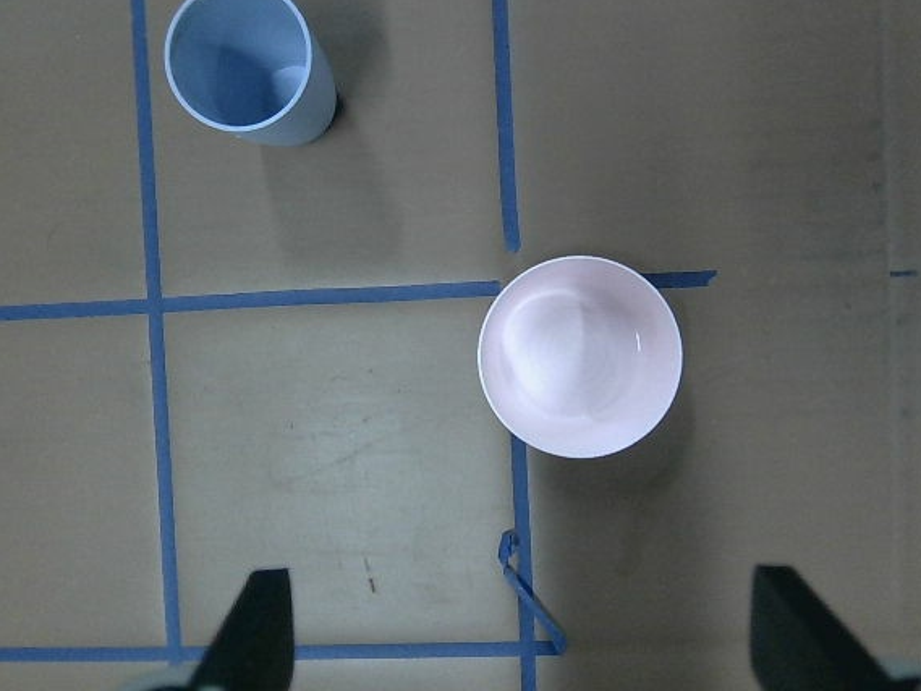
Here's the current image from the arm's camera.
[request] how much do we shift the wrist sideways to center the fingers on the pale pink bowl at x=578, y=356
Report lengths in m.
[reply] Just about 0.059 meters right.
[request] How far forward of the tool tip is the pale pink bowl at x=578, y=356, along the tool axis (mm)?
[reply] 323 millimeters or so.
